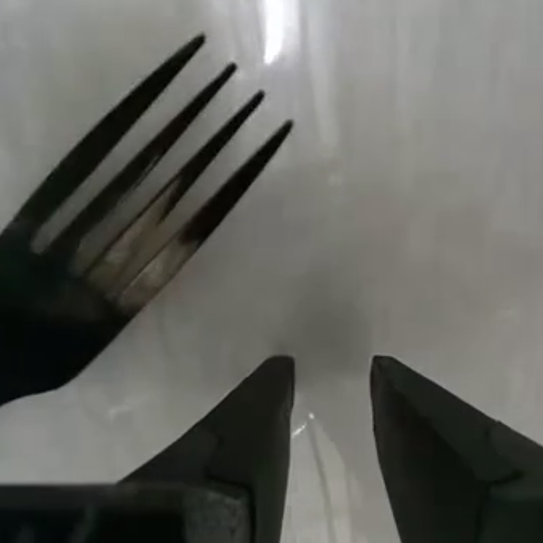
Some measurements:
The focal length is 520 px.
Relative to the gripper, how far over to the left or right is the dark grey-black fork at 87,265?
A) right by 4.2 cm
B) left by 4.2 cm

B

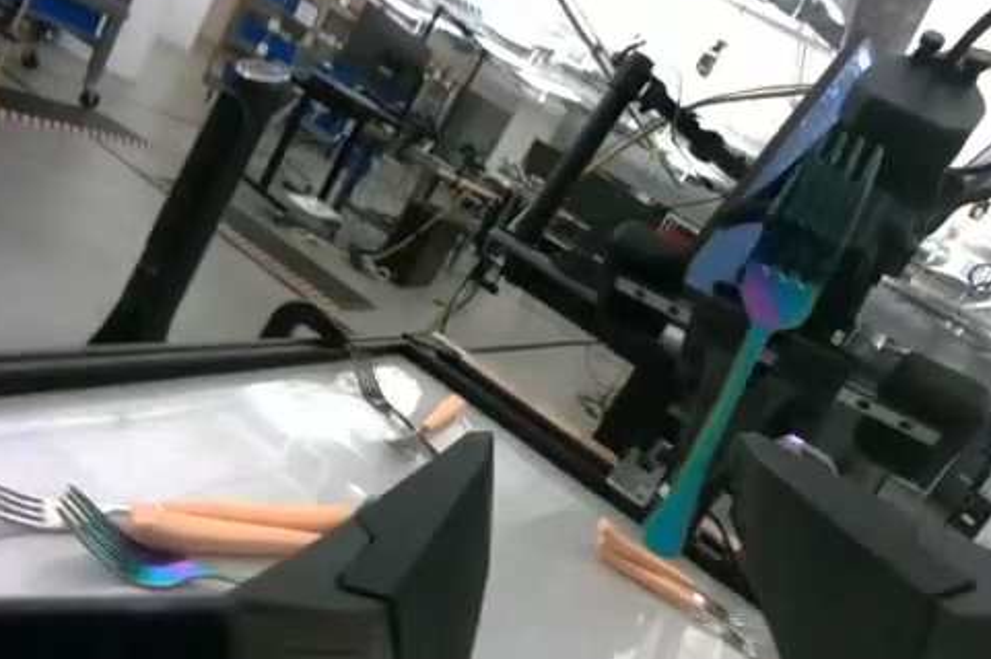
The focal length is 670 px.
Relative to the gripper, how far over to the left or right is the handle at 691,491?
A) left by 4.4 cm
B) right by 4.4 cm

B

